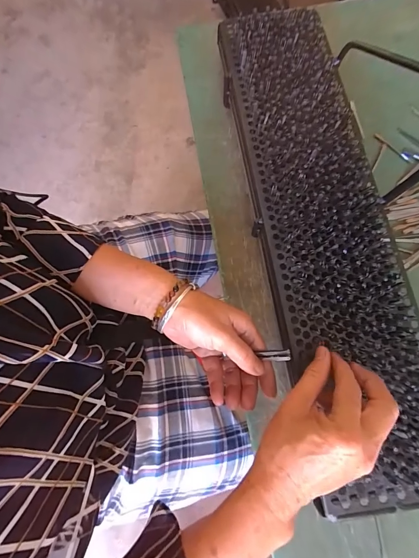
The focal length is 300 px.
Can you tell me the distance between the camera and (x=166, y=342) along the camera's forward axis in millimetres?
432

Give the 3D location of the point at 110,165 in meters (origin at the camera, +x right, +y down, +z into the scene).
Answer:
(-0.392, -0.459, 1.165)

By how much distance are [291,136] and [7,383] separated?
0.368 meters

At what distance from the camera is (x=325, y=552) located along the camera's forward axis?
0.353 meters

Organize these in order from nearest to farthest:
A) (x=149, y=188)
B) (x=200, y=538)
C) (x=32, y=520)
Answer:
(x=32, y=520) → (x=200, y=538) → (x=149, y=188)

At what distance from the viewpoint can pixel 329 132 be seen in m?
0.349

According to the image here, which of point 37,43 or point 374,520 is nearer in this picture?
point 374,520

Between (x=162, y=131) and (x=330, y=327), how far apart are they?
3.403 feet

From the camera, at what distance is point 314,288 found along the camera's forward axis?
330 mm

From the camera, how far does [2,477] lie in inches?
7.84

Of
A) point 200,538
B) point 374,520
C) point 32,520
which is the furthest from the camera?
point 374,520

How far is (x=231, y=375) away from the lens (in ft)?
1.074

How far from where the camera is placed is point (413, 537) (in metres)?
0.356

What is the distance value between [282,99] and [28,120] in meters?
1.355

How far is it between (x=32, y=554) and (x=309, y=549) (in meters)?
0.283

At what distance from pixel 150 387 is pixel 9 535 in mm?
205

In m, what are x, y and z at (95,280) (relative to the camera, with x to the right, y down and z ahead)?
(-0.112, -0.001, 0.298)

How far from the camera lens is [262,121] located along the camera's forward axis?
1.176 feet

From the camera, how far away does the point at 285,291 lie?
33.4 centimetres

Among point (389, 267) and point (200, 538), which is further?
point (389, 267)

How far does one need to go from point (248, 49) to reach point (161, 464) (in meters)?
0.540

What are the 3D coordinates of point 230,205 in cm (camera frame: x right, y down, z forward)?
(3.0, -10.6, 41.9)
